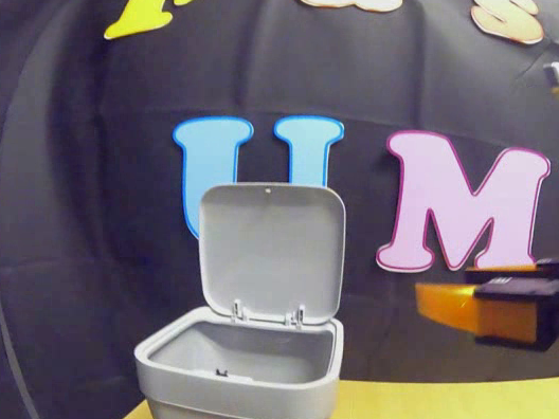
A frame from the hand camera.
**Question:** How far is the grey desktop garbage bin near (244,403) from me, looking through this camera?
**Answer:** 26.0 centimetres

**Question:** How much is the distance from the pale wooden table near (492,413) to the grey desktop garbage bin near (244,403)?
**Answer:** 60.4 centimetres

**Question:** Looking at this photo, would you say the pale wooden table near (492,413) is nearer to the camera than the point at (67,125)? True or false?
**Answer:** true

**Question:** Figure out whether the point at (155,342) or the point at (251,105) is nearer the camera.
**Answer:** the point at (155,342)

**Question:** What's the distance to the point at (247,238) from the camera position?
**Answer:** 44.8 centimetres

**Question:** Give the 3D distance separating the point at (341,204) and the point at (155,342).
**Answer:** 29.3 centimetres

**Question:** Please compute the straight-line distance between the point at (247,238) and the point at (533,135).
**Answer:** 62.0 centimetres

**Question:** Does the point at (533,135) appear deeper in the image than the point at (64,205)? True or false?
**Answer:** false

